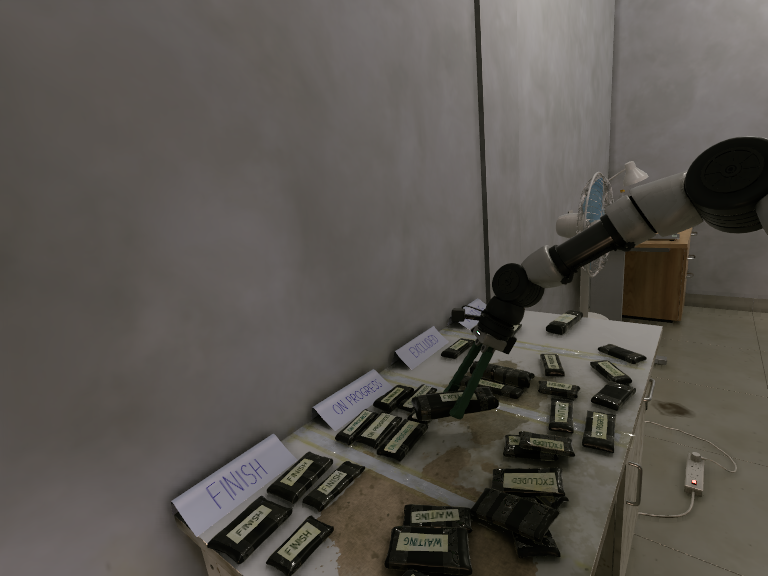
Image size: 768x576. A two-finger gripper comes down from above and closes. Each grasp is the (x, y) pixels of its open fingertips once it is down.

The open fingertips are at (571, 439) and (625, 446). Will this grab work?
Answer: Yes

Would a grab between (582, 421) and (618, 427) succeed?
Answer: Yes

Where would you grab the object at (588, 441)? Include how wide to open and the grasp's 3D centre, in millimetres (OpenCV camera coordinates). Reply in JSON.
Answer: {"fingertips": [[579, 429], [620, 437]], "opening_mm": 70, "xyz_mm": [413, 278, 786]}

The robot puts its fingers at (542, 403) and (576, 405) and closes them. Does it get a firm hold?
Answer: No

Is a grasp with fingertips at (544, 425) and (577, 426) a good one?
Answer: Yes

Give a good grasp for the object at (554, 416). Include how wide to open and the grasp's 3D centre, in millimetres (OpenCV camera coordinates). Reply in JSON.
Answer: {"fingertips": [[545, 415], [577, 419]], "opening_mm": 62, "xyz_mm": [366, 267, 846]}

